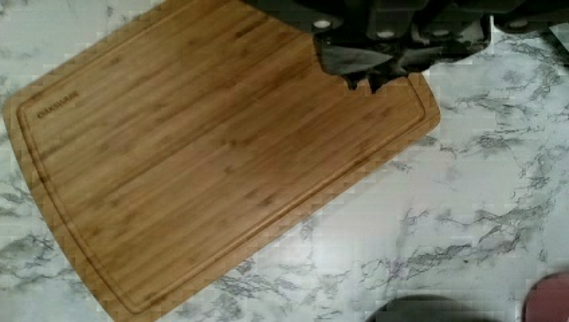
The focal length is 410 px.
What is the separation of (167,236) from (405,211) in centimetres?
25.3

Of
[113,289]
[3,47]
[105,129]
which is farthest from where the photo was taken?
[3,47]

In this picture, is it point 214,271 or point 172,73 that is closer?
point 214,271

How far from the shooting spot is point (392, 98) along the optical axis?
452 mm

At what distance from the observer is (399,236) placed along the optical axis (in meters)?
0.441

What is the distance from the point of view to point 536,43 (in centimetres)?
48.2

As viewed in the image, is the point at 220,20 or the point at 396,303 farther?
the point at 220,20

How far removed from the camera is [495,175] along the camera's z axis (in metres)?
0.453

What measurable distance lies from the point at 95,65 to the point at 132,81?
0.152 feet

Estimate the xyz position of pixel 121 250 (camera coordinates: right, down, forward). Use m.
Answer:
(-0.174, 0.096, 0.426)

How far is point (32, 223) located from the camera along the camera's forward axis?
44.4 centimetres

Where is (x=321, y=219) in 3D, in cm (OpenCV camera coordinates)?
(3.3, 6.7, 44.4)

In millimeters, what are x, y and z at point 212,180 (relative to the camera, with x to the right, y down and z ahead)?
(-83, 25, 437)

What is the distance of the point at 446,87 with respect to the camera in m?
0.471

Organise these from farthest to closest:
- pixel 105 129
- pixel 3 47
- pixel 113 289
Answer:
pixel 3 47, pixel 105 129, pixel 113 289

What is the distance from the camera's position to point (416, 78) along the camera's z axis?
0.455 m

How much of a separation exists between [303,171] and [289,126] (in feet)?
0.167

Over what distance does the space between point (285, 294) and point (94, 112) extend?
0.283 metres

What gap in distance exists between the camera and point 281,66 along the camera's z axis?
460 mm

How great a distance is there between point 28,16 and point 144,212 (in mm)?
282

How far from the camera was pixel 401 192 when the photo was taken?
0.449 m

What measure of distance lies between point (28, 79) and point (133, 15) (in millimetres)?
139
